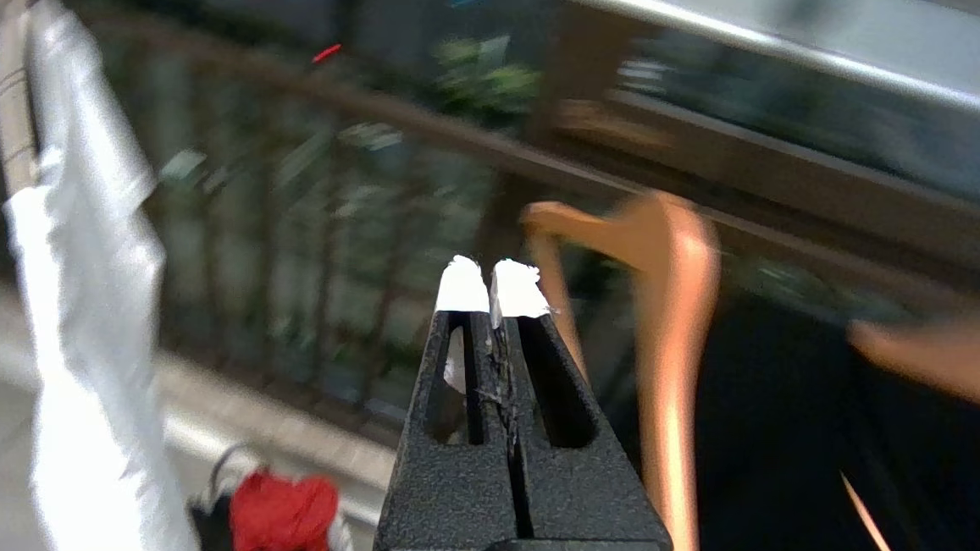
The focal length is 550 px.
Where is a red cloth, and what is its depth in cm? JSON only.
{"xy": [281, 509], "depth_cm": 109.2}
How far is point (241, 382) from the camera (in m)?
1.369
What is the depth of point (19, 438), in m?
1.466
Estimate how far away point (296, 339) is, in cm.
126.1
